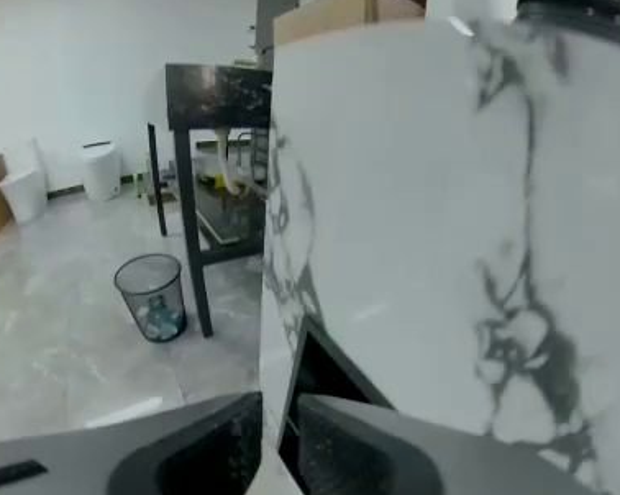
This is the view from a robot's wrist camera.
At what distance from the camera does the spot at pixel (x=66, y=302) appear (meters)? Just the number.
0.832
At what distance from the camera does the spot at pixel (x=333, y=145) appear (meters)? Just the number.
0.156
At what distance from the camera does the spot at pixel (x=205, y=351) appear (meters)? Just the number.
0.790
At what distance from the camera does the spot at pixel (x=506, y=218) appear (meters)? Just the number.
0.087
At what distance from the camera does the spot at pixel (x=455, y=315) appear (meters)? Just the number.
0.111
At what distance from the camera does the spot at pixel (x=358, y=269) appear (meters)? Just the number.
0.162
